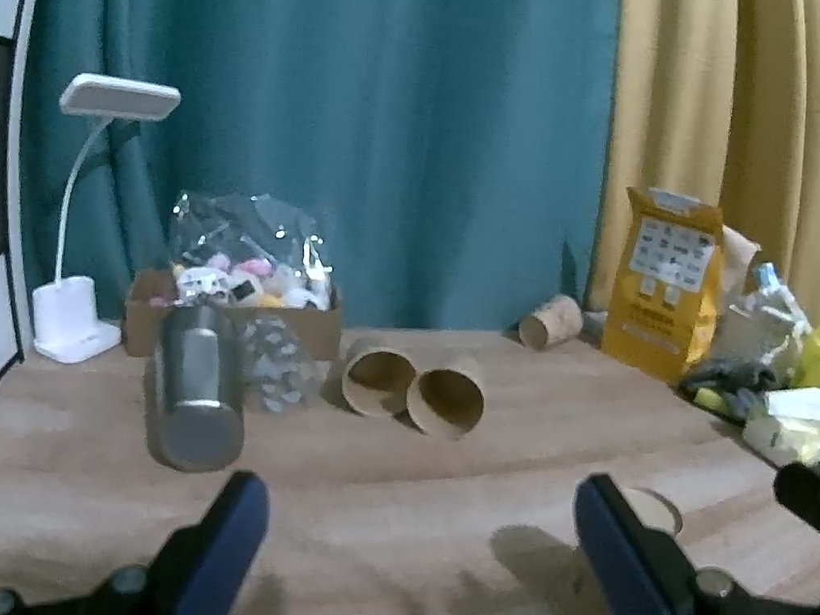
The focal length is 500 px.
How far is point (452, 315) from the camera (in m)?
0.75
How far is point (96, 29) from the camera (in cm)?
38.7
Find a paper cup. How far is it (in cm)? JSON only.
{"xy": [444, 398], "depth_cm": 50.9}
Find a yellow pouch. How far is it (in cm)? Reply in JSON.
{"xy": [660, 322], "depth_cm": 64.0}
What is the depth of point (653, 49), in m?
0.64
